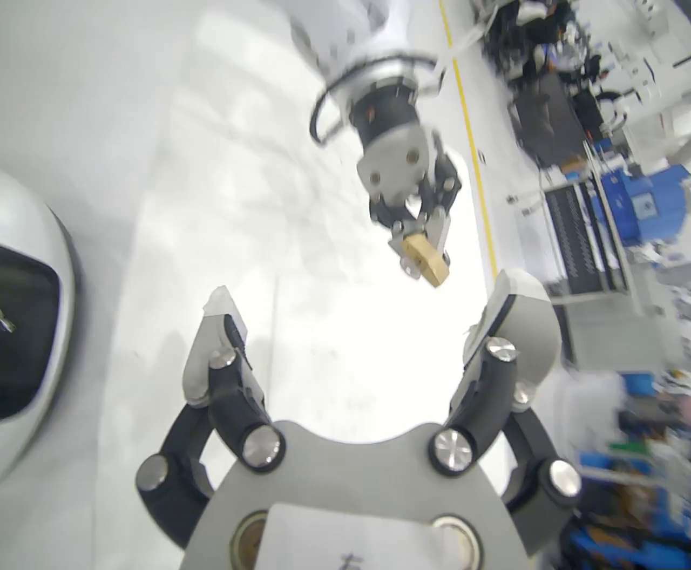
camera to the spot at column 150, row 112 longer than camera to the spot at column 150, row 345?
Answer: yep
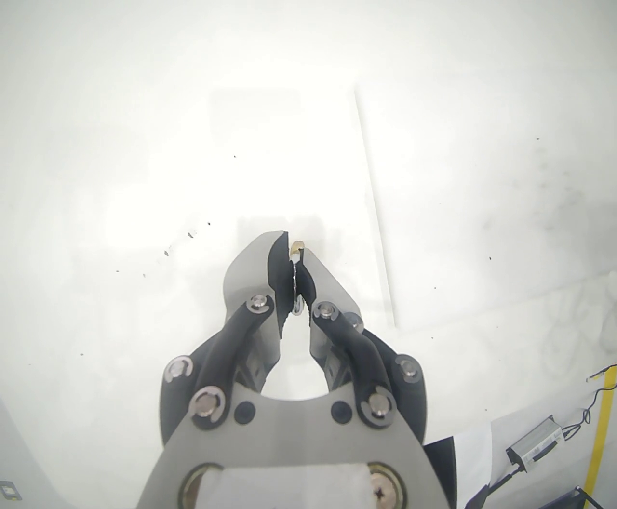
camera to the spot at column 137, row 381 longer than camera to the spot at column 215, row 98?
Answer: yep
